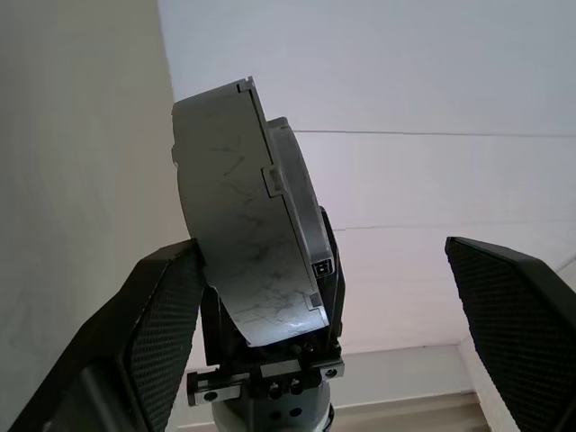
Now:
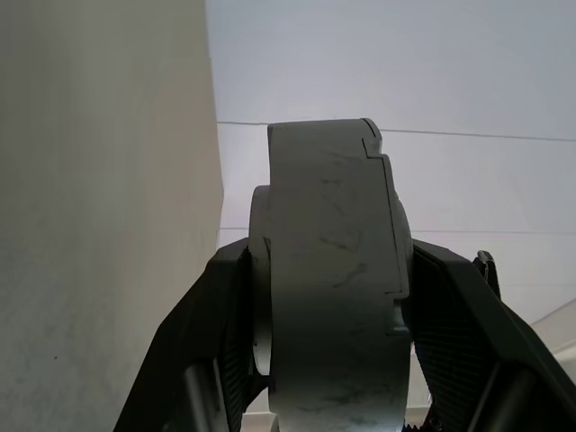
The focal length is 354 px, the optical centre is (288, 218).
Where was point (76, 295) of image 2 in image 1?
[28, 287]
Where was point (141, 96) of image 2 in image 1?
[91, 108]
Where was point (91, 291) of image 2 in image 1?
[44, 284]
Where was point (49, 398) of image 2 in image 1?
[4, 377]
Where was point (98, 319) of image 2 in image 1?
[53, 311]
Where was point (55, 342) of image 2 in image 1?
[8, 327]
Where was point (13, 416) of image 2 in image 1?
out of view
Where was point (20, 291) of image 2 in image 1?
out of view
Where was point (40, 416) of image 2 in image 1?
out of view
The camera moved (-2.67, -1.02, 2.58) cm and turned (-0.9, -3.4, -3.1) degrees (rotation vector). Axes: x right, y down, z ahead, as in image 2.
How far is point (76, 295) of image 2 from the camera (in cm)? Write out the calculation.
In image 1: (28, 287)
Lens distortion: too large to triangulate
Estimated depth ~ 16.3 cm
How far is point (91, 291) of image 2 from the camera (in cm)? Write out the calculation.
In image 1: (44, 284)
Lens distortion: small
Corrected for the turn = (44, 284) rotated by (0.9, 3.4, 3.1) degrees = (71, 264)
Disparity in y = 264 - 291 = -27 px
Pixels from centre = 264 - 218 = 46 px
Depth = (focal length * move down - pixels from centre * move ahead) / disparity = (354 * (-1.02) - 46 * 2.58) / (-27) = (-361.08 - 118.68) / (-27) = -479.76 / (-27) = 17.8 cm
